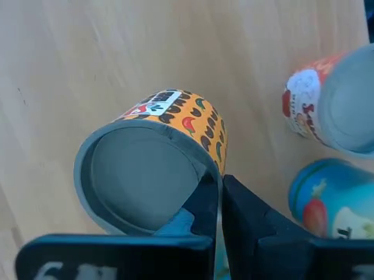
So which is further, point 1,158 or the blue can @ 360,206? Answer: The more distant is point 1,158.
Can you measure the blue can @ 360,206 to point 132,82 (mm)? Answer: ~170 mm
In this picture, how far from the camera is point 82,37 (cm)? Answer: Looks like 32.5 cm.
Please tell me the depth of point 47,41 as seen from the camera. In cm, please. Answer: Point 47,41 sits about 32.6 cm away.
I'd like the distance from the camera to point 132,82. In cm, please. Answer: Estimated at 19.2 cm.
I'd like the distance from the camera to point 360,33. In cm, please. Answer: 18.6 cm from the camera.
